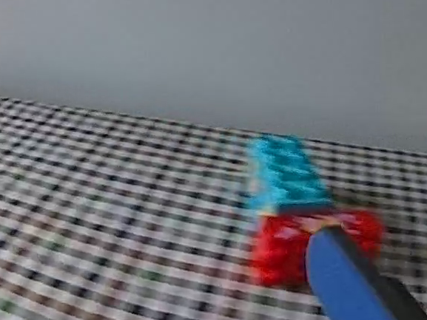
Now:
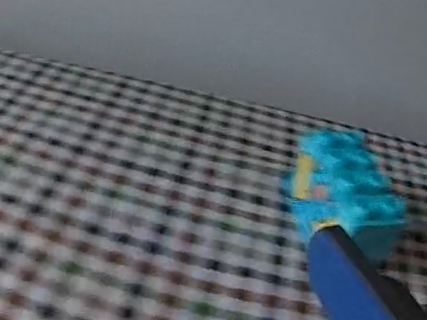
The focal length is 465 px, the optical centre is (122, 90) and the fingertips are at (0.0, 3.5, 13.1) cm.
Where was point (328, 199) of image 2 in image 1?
[261, 190]
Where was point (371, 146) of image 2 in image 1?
[336, 155]
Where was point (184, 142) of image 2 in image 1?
[161, 160]
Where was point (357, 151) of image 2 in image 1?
[292, 149]
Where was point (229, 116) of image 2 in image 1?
[205, 139]
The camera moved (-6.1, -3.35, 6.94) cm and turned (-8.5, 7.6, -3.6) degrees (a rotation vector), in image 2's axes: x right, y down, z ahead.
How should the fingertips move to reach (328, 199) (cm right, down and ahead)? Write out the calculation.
In image 1: (261, 190)
Lens distortion: too large to triangulate
Depth by eye ~ 21.8 cm
Right of the camera ~ 10.6 cm
Down from the camera ~ 5.6 cm
From the fingertips = (right, down, depth) - fingertips = (10.6, 5.6, 21.8) - (0.0, 3.5, 13.1) = (10.6, 2.1, 8.7) cm
Between the fingers? no
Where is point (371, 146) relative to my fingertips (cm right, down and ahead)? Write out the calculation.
In image 1: (336, 155)
Lens distortion: too large to triangulate
Depth by eye ~ 31.6 cm
Right of the camera ~ 19.1 cm
Down from the camera ~ 4.3 cm
From the fingertips = (right, down, depth) - fingertips = (19.1, 4.3, 31.6) - (0.0, 3.5, 13.1) = (19.1, 0.8, 18.5) cm
Between the fingers? no
